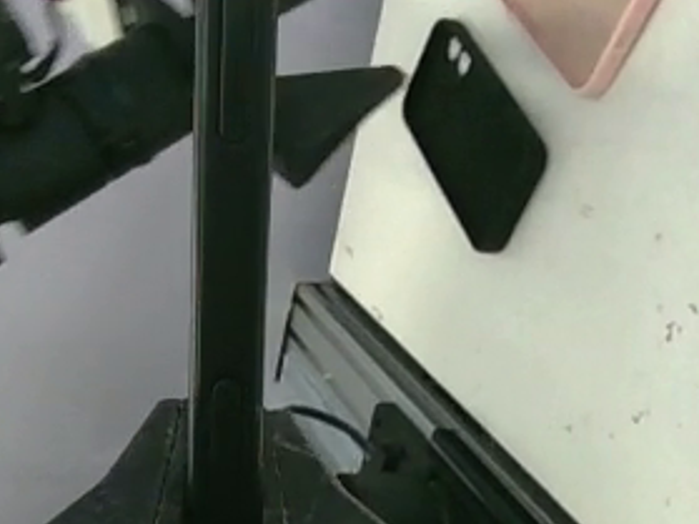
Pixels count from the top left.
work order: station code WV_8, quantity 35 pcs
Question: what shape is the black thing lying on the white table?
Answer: a rectangle with rounded corners

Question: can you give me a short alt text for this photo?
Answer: a close-up from a robot's gripper beside a white tabletop with phone cases on it.

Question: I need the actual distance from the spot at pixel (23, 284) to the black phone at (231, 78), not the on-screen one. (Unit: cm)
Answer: 69.0

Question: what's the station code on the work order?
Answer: WV_8

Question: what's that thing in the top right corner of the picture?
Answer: it looks like a pink phone case, partly cut off by the edge of the photo.

